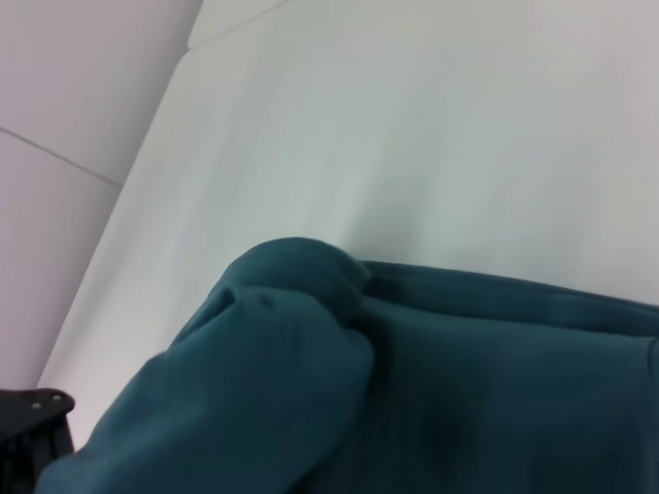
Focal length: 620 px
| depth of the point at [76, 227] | 36.9 in |
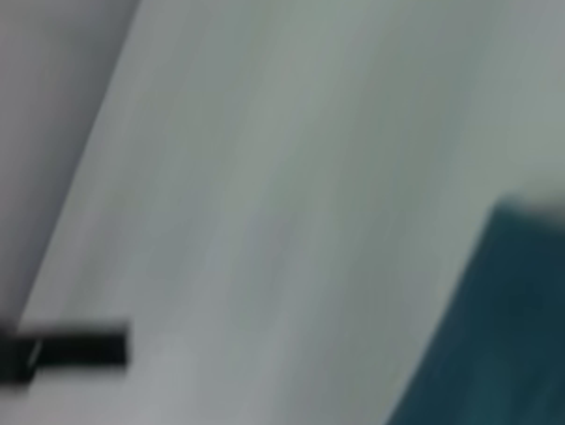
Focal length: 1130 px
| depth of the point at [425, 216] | 19.2 in |
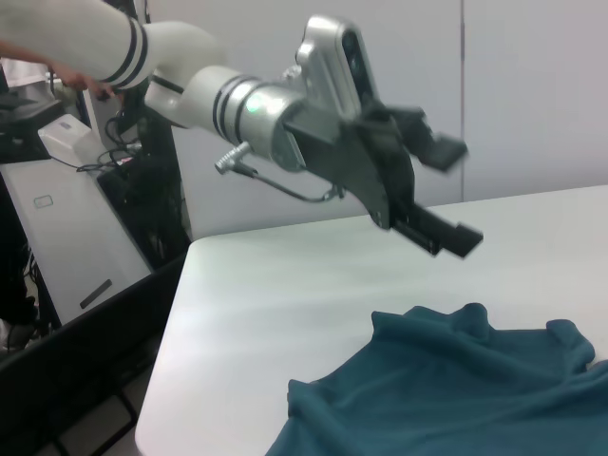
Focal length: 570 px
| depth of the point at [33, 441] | 27.7 in |
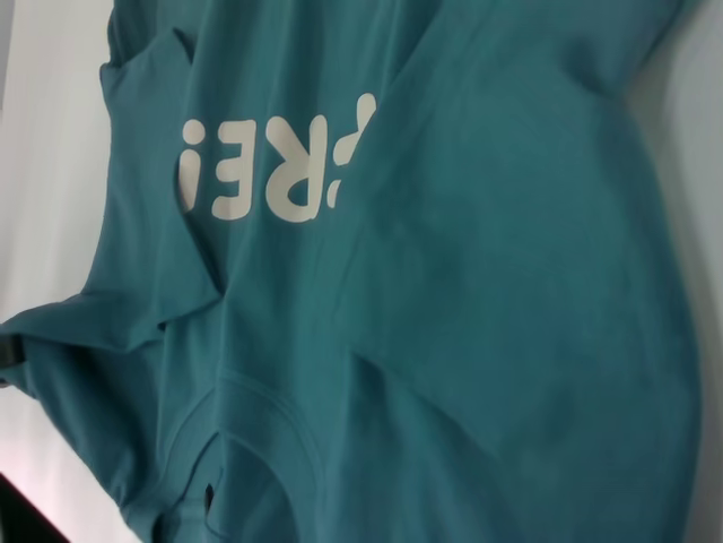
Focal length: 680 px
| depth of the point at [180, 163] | 16.3 in |
